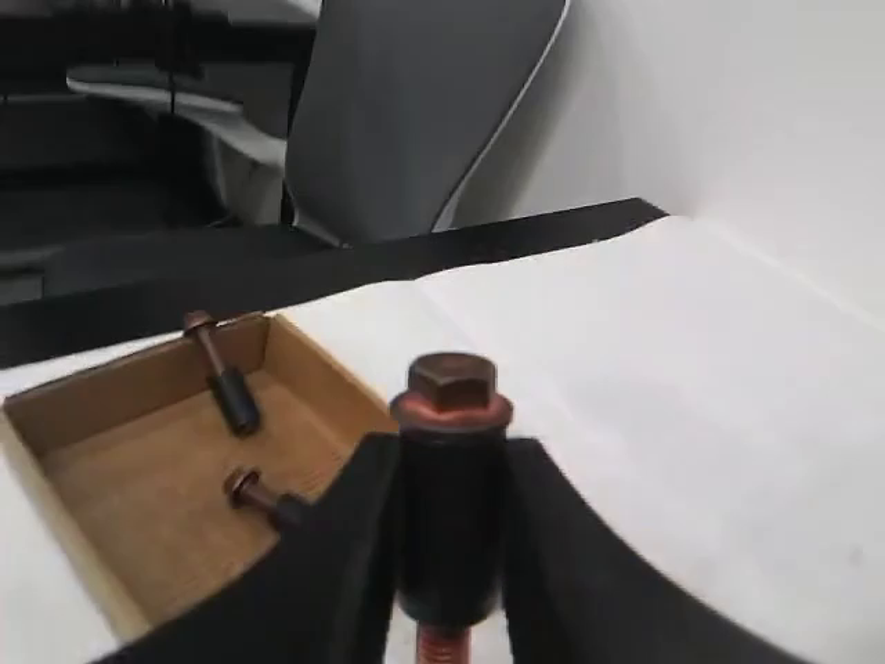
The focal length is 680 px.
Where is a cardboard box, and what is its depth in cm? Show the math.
Pixel: (140, 513)
Edges: (52, 530), (335, 362)
Size in the image = sqrt((335 - 52)^2 + (530 - 362)^2) = 329 px
Actual size ≈ 15.6 cm
Distance from the camera = focal length * actual size / size in the image = 680 * 15.6 / 329 = 32.2 cm
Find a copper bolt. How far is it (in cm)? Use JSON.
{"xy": [450, 394], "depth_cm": 10.7}
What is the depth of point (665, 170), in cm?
80.1
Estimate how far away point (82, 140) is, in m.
2.22
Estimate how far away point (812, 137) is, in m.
0.66
